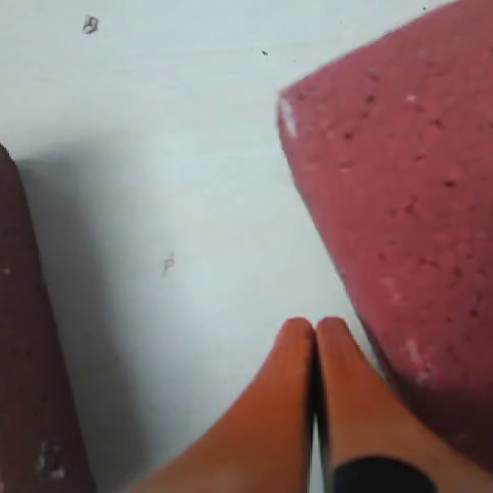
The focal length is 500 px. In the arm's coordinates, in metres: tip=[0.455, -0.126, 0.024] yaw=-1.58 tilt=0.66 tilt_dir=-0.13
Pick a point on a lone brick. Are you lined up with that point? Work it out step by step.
Lone brick: at (23, 359)
Where the gripper would land, going straight down: (301, 363)
Offset right in the picture: about -0.073 m
Offset up in the picture: about 0.000 m
Picture right, in the arm's axes = (cos(yaw), sin(yaw)) = (cos(-1.58), sin(-1.58)) = (-0.009, -1.000)
Picture up, in the arm's axes = (-sin(yaw), cos(yaw)) = (1.000, -0.009)
Move = offset right * picture right + offset up * picture up = -0.073 * (-0.009, -1.000) + 0.000 * (1.000, -0.009) = (0.001, 0.073) m
Target = tip + move = (0.455, -0.126) + (0.001, 0.073) = (0.456, -0.053) m
Distance to move = sqrt(0.001^2 + 0.073^2) = 0.073 m
Lined up (within 0.02 m)? 0.073 >= 0.02, so no
